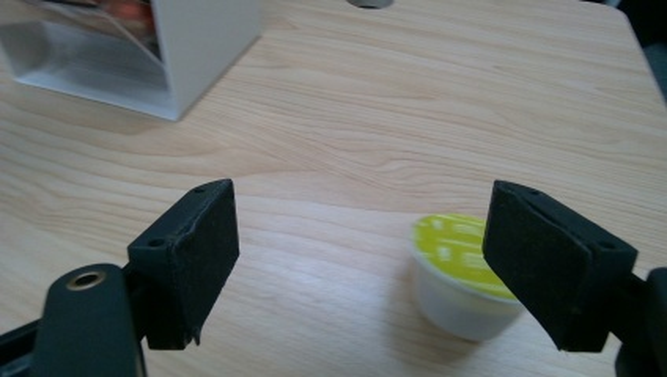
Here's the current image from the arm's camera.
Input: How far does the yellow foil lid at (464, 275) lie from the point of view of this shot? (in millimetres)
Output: Roughly 122mm from the viewpoint.
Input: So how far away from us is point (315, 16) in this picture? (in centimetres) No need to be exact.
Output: 32cm from the camera.
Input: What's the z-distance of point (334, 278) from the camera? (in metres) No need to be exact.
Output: I'd estimate 0.16m.
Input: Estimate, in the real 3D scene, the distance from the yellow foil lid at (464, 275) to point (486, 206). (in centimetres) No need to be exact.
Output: Approximately 8cm.
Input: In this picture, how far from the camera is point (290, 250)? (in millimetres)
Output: It's about 165mm away.
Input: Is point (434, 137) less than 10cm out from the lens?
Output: No
